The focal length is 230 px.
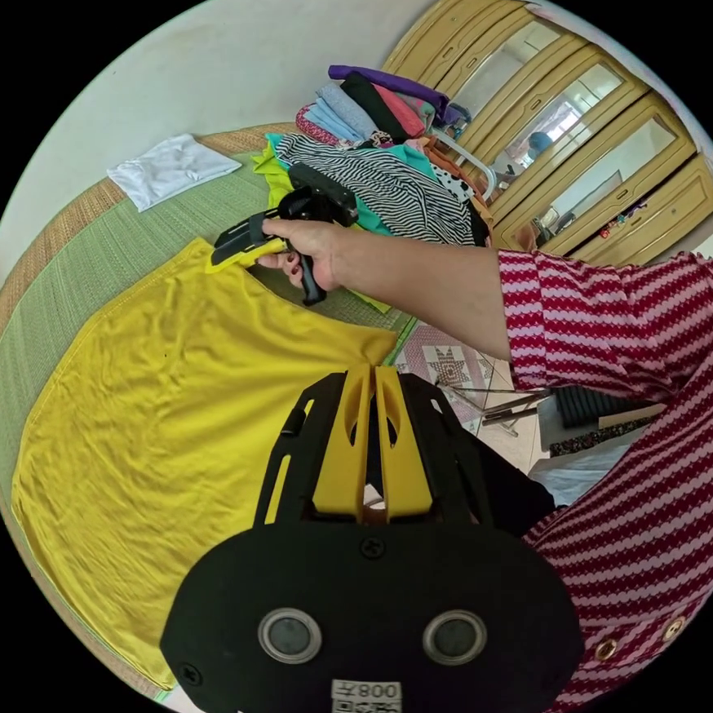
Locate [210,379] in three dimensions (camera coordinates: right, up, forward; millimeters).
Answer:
(-206, -29, 285)

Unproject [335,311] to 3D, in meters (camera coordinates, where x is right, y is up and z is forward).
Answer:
(-0.038, 0.082, 0.409)

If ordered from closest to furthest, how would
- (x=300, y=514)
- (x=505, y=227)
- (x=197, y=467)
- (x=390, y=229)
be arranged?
(x=300, y=514) < (x=197, y=467) < (x=390, y=229) < (x=505, y=227)

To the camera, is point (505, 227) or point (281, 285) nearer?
point (281, 285)

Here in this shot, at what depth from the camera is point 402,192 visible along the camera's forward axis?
0.58 m

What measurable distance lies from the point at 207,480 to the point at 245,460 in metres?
0.06

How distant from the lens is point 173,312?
0.31m

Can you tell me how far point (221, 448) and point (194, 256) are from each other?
350 mm

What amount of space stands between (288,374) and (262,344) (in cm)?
6.1

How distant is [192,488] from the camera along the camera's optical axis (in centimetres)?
22.2

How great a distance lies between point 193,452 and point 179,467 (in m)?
0.03

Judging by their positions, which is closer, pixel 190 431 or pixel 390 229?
pixel 190 431

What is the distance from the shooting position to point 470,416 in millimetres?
1206

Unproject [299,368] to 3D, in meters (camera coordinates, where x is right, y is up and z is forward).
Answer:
(-0.080, -0.016, 0.318)

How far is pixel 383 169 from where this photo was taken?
58.0 centimetres

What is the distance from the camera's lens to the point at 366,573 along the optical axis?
1.48 inches

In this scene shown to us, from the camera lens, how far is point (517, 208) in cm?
113.3

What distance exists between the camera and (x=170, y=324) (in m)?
0.30

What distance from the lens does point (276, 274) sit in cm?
39.3

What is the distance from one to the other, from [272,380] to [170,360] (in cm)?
16.5

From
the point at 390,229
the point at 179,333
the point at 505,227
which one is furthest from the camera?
the point at 505,227

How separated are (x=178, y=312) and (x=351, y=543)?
0.41 m
